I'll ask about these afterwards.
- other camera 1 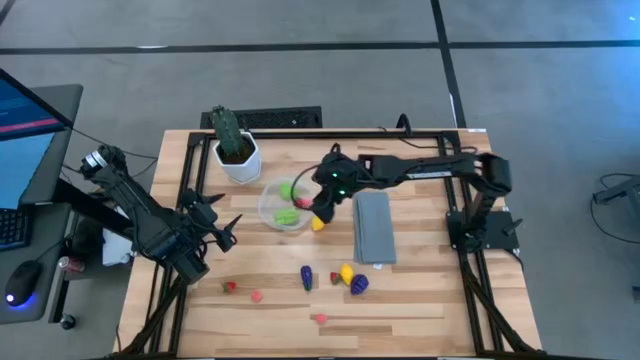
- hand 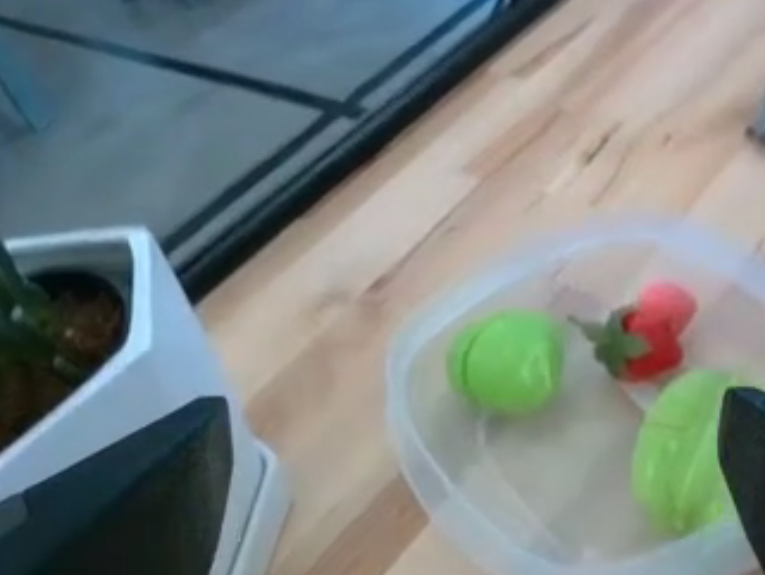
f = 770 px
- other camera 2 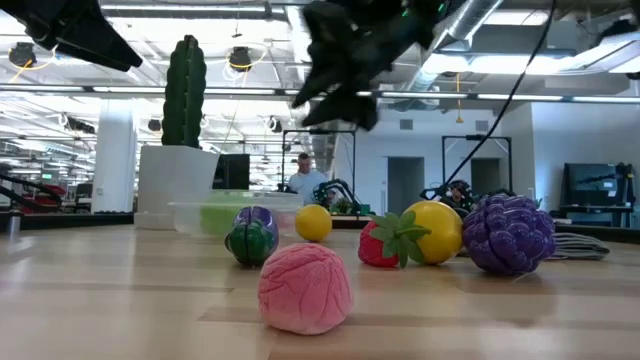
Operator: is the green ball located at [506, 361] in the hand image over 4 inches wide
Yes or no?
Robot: no
